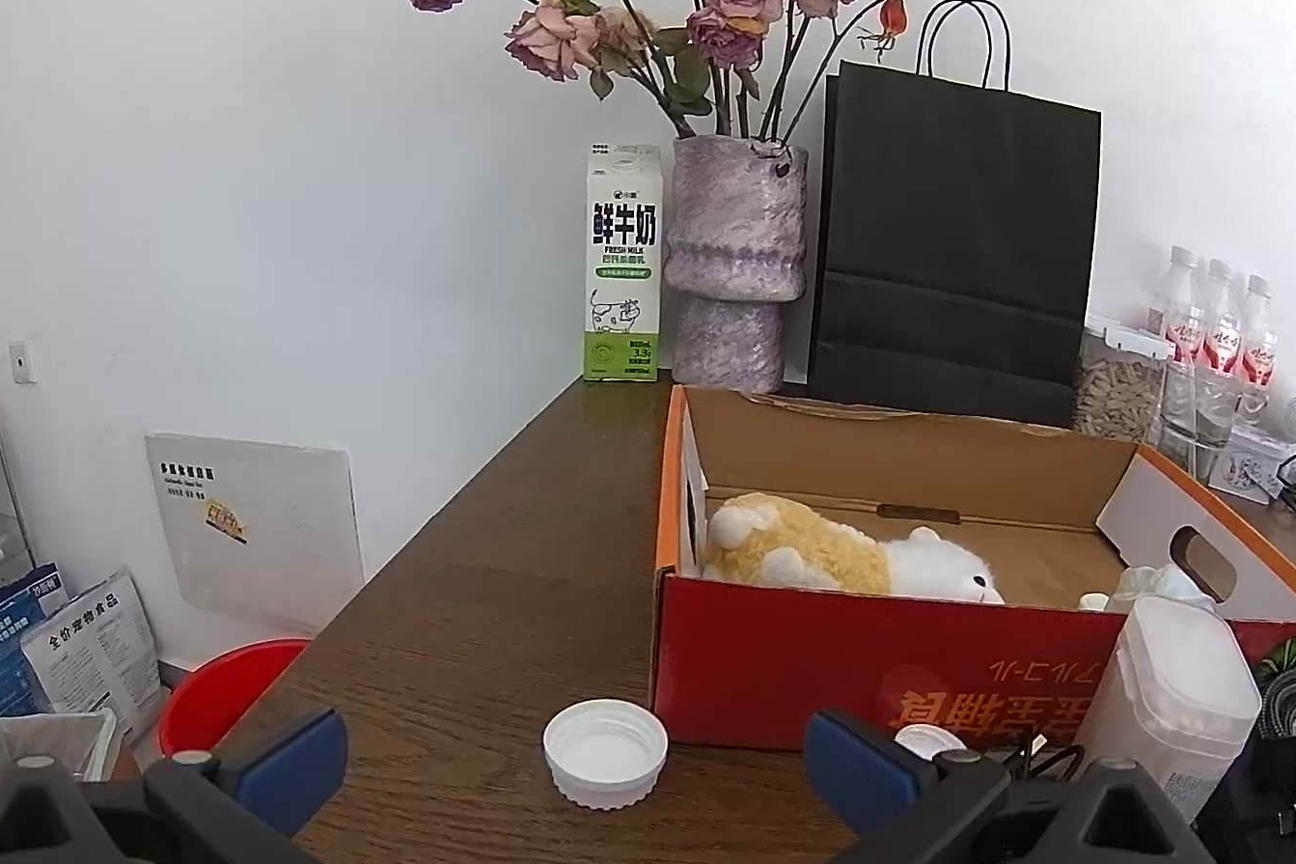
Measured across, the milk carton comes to 7.1 centimeters.
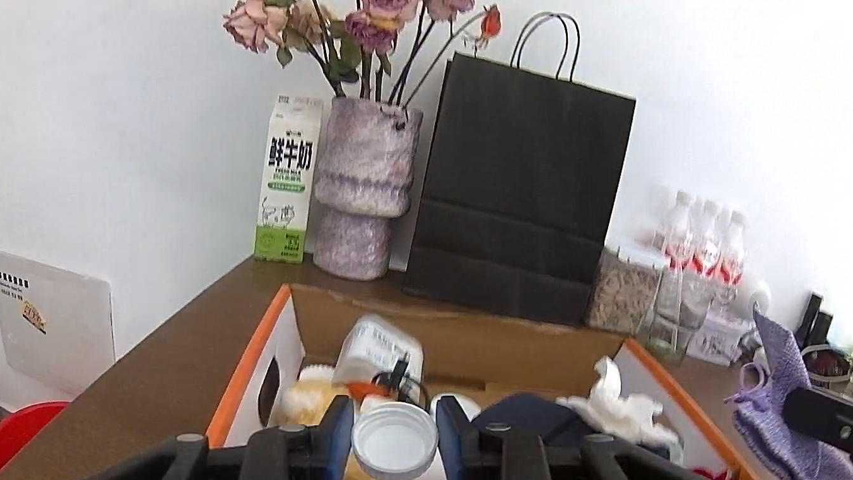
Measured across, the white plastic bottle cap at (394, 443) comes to 2.4 centimeters.
